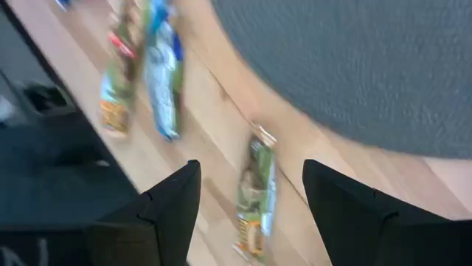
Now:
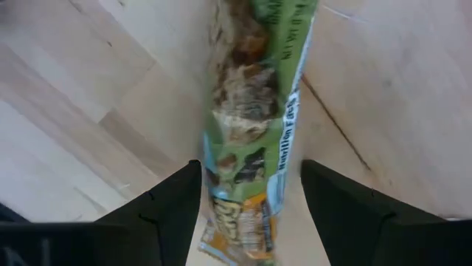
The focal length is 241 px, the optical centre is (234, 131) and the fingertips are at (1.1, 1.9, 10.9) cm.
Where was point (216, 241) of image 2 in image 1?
[241, 246]
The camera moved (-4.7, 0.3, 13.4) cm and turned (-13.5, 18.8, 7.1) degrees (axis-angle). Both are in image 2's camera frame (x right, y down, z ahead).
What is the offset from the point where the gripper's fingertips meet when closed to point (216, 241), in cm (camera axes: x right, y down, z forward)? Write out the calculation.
Match in image 1: (241, 246)
Lens distortion: small
Without the rotation = (241, 246) rotated by (13.5, -18.8, -7.1) degrees = (173, 188)
Disparity in y = 188 − 241 = -53 px
Pixels from centre = 188 − 131 = 57 px
Depth = (focal length × move down − pixels from centre × move ahead) ÷ disparity = (241 × 0.3 − 57 × 13.4) ÷ (-53) = (72.3 − 763.8) ÷ (-53) = -691.5 ÷ (-53) = 13.0 cm
Right of the camera = (x − centre x) × depth ÷ focal length = (216 − 234) × 13.0 ÷ 241 = -1.0 cm
Down from the camera = (y − centre y) × depth ÷ focal length = (241 − 131) × 13.0 ÷ 241 = 5.9 cm
Offset = (right, down, depth) − fingertips = (-1.0, 5.9, 13.0) − (1.1, 1.9, 10.9) = (-2.1, 4.0, 2.1) cm
Between the fingers? no
